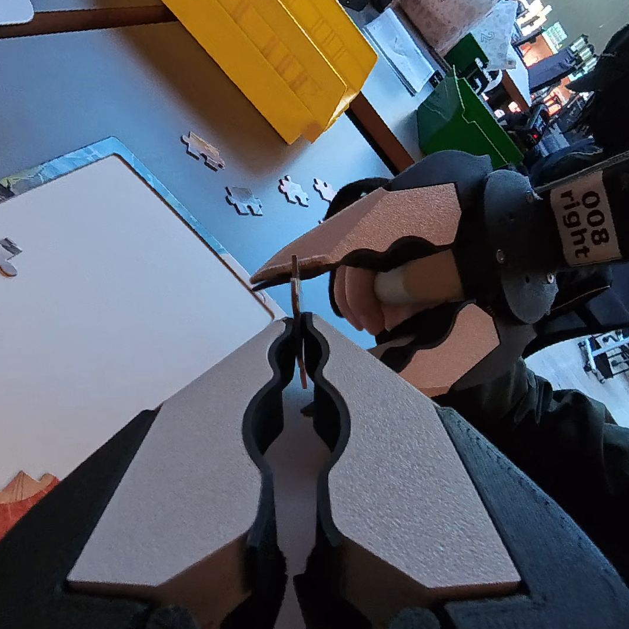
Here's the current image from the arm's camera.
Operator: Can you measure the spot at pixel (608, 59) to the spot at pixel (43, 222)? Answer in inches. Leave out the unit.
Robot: 46.6
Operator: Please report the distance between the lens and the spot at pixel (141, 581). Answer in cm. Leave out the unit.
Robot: 6.1
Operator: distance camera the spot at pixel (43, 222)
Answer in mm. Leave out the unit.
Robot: 317
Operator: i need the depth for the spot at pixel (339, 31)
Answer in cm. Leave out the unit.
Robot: 71.4
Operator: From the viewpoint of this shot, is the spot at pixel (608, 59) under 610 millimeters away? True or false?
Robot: False
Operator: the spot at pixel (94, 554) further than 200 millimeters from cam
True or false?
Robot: False
